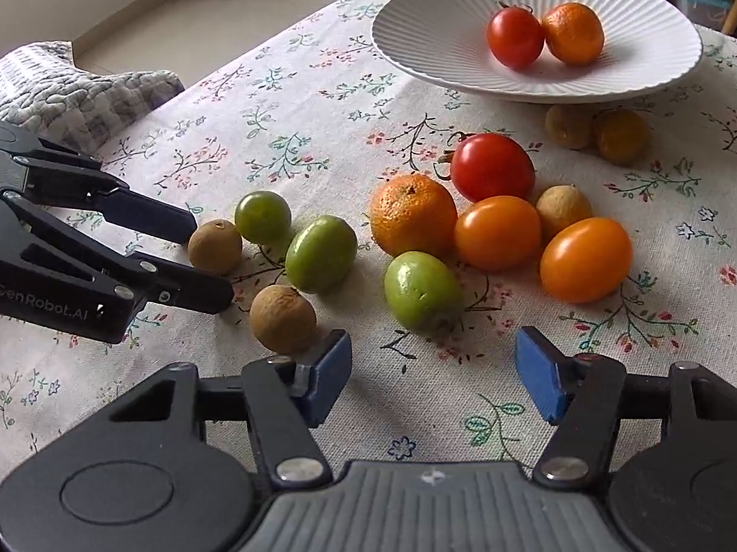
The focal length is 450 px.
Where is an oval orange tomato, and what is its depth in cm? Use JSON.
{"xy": [587, 261], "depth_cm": 15.4}
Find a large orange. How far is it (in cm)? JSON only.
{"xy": [413, 212], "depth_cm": 17.3}
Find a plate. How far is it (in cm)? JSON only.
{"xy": [429, 30], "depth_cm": 28.3}
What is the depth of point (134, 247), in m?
0.215
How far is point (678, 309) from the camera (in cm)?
16.0
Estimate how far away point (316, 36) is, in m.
0.360
